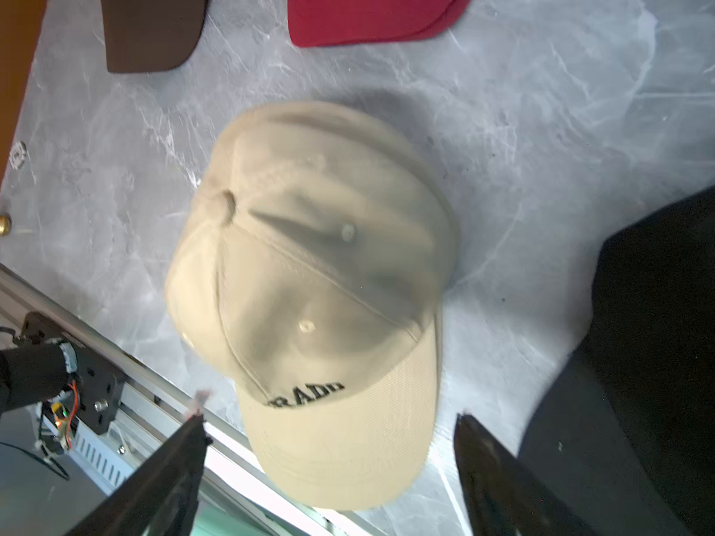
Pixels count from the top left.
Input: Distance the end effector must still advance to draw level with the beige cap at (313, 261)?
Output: approx. 0.059 m
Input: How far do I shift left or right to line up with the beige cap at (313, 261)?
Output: 0.008 m left
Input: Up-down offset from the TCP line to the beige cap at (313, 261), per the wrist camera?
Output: 0.027 m up
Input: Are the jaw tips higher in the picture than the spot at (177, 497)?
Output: yes
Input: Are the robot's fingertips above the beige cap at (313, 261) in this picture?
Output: no
